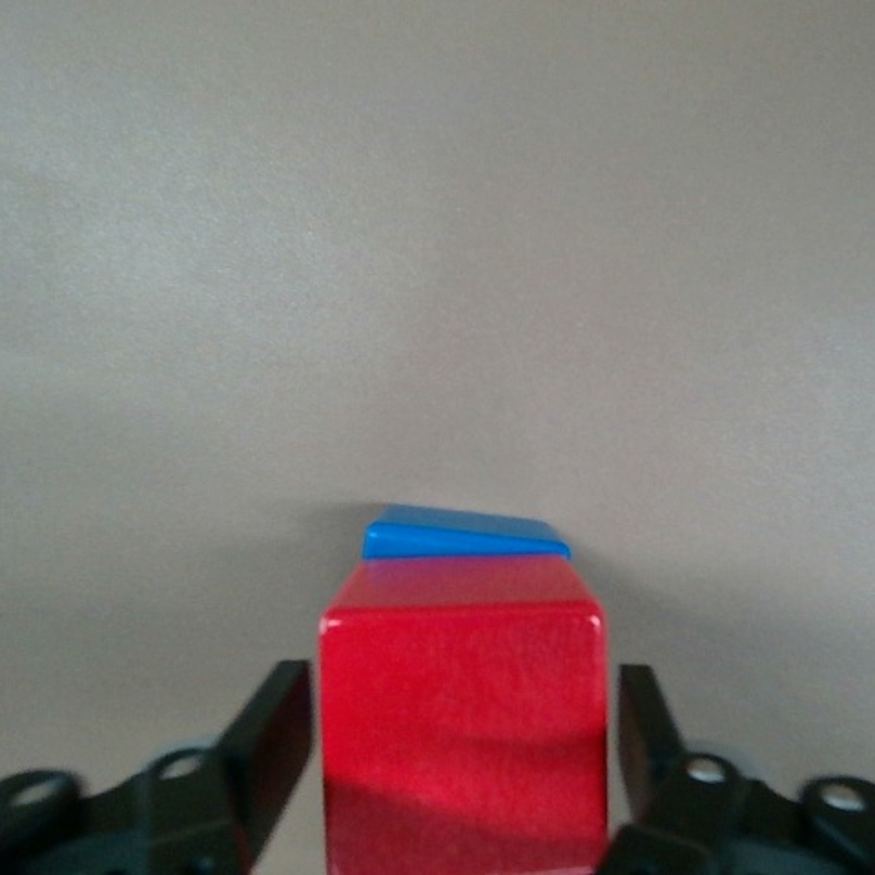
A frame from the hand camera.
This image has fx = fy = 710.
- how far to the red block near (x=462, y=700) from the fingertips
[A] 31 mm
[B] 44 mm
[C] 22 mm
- [B] 44 mm
